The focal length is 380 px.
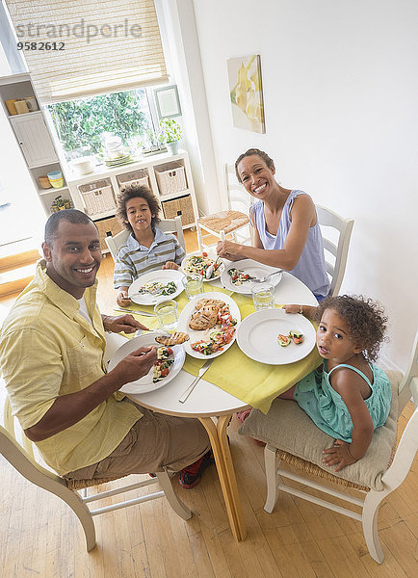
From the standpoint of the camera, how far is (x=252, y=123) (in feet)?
9.51

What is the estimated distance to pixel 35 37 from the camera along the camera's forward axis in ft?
10.7

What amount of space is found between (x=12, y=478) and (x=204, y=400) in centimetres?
147

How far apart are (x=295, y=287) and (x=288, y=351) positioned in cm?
40

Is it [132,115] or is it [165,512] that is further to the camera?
[132,115]

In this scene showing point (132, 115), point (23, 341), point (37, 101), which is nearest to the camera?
point (23, 341)

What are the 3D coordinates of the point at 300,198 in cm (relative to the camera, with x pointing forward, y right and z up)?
(176, 43, 42)

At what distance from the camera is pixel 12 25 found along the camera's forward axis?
322cm

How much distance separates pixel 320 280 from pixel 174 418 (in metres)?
0.98

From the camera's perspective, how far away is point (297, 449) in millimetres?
1289

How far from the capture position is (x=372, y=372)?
1.32 m

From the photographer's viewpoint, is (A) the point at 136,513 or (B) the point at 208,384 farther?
(A) the point at 136,513

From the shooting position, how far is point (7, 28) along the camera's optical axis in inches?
128

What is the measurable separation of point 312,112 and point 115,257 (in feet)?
4.69

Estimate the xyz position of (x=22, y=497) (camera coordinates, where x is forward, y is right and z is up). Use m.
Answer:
(1.88, -0.93, -1.04)

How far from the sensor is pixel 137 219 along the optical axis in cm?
205

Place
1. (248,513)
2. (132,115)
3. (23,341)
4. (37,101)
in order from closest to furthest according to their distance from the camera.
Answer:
(23,341)
(248,513)
(37,101)
(132,115)

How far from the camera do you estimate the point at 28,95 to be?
344cm

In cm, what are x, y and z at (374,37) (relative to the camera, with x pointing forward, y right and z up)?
(166, 73, 111)

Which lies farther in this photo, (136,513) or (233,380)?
(136,513)

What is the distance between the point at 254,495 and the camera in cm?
168

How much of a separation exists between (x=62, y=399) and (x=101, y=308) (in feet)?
6.87

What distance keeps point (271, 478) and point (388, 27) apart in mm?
1904
